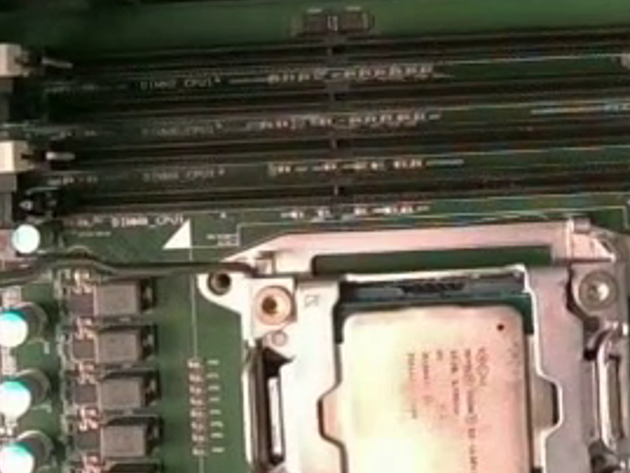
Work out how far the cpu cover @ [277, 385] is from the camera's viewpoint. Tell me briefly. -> Looking through the camera, the cpu cover @ [277, 385] is about 20.6 centimeters away.
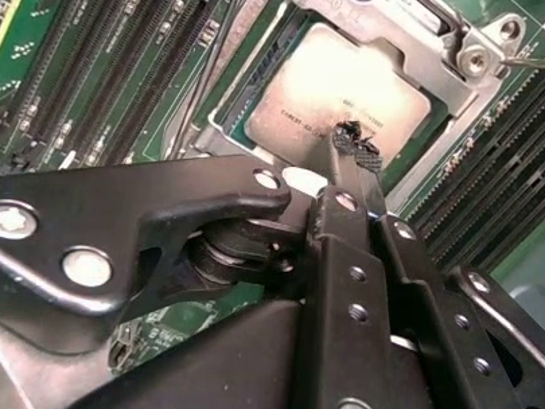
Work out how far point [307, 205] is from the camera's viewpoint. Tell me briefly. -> Looking through the camera, point [307, 205] is about 12.2 centimeters away.
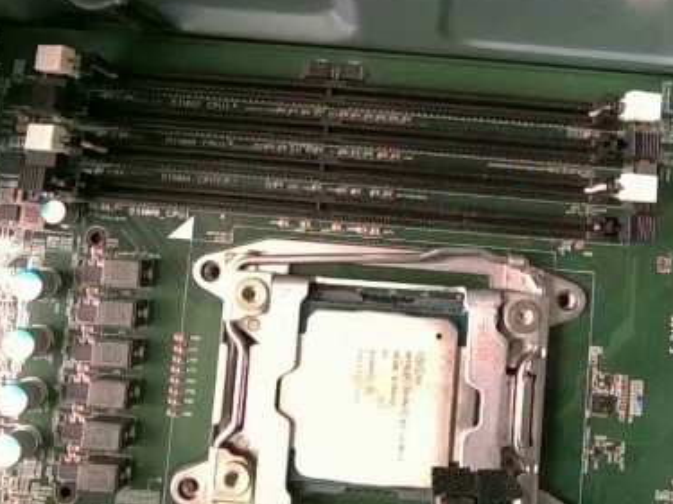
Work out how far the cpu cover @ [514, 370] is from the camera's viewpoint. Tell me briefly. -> Looking through the camera, the cpu cover @ [514, 370] is about 18.0 centimeters away.
